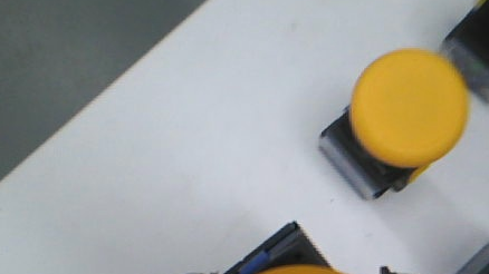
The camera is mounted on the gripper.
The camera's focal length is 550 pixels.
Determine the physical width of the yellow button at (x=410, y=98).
Approx. 3.7 centimetres.
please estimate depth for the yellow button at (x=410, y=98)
Approx. 17.2 centimetres.
